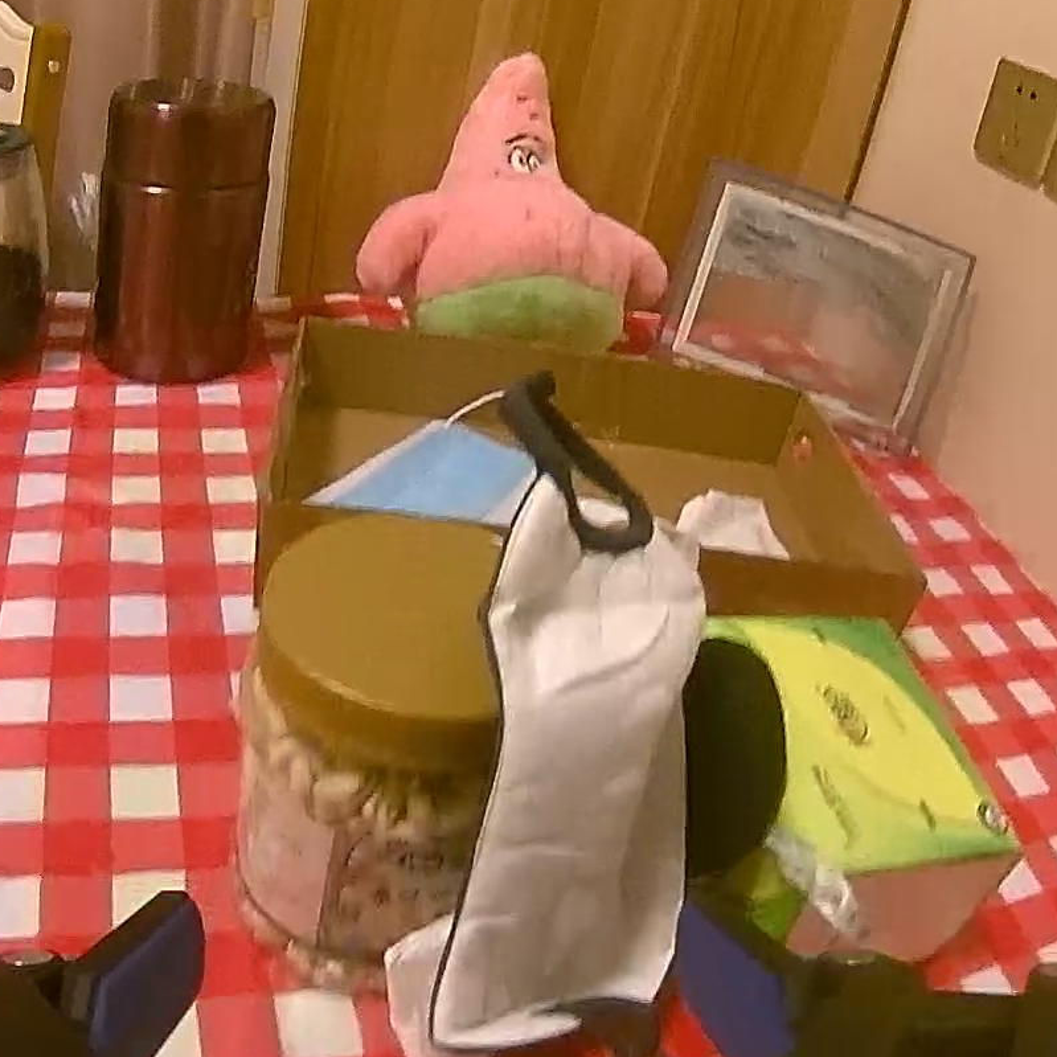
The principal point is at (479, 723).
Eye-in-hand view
What translation vector, in metres, points from the camera to the brown canister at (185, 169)? Axes: x right, y down, z forward.
(-0.158, -0.307, 0.536)
Output the position of the jar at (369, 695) relative to the camera: x, y, z in metres, axes x right, y down, z forward.
(-0.019, 0.006, 0.253)
